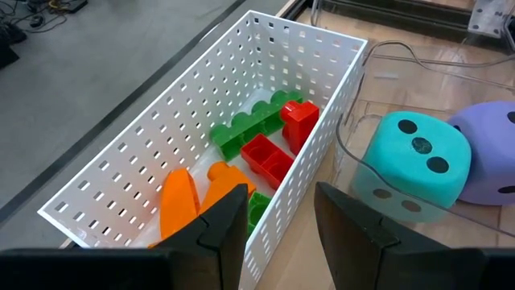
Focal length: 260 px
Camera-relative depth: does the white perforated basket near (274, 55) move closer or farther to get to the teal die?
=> closer
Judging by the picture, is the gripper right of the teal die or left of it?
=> left
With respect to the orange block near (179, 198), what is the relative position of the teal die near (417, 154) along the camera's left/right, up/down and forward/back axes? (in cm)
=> right 22.1 centimetres, then up 4.7 centimetres, then back 4.3 centimetres
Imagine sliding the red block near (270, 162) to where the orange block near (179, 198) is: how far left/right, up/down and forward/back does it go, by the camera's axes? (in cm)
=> left 9.5 centimetres, then down 3.7 centimetres, then back 1.2 centimetres
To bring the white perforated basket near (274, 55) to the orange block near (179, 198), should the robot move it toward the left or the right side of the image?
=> left
